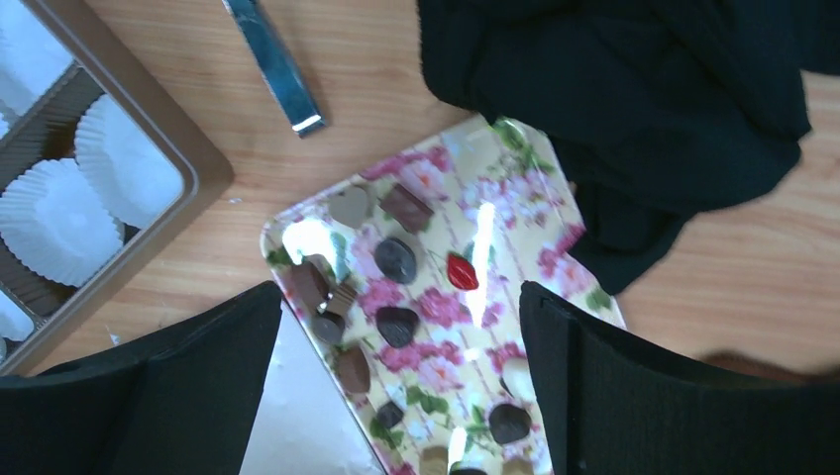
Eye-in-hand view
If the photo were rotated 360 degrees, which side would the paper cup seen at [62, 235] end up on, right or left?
Left

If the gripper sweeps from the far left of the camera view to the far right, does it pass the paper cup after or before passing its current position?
Before

